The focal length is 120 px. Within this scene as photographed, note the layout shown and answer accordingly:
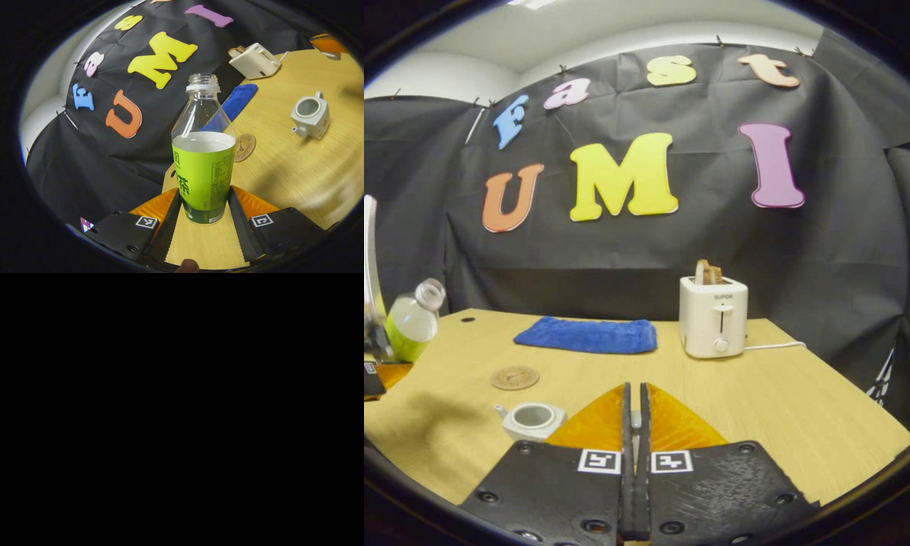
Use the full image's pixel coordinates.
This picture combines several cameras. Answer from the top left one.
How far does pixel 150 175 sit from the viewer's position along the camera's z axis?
0.859 metres

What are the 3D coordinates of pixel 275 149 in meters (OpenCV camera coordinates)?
(0.191, 0.031, 0.193)

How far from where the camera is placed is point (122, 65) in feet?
1.827

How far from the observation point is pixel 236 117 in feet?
1.374

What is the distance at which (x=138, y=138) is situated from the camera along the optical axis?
74.4 centimetres

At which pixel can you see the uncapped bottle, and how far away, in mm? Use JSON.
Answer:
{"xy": [203, 151], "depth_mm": 87}

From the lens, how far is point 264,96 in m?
0.332

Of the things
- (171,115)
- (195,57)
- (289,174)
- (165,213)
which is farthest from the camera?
(171,115)

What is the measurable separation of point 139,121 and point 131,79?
0.971ft

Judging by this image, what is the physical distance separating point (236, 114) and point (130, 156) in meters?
0.747

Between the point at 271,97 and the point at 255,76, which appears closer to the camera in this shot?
the point at 271,97

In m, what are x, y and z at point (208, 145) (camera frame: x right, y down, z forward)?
(0.019, 0.008, 0.087)

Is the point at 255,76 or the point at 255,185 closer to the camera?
the point at 255,185

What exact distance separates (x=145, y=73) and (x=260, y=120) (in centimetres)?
60.9

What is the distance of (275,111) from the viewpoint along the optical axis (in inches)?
9.85

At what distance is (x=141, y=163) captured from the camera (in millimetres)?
849

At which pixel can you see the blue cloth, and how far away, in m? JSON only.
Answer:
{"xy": [239, 100], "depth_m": 0.448}

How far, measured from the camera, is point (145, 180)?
2.714ft

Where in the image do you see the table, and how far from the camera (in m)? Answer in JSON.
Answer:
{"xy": [301, 170], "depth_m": 0.115}
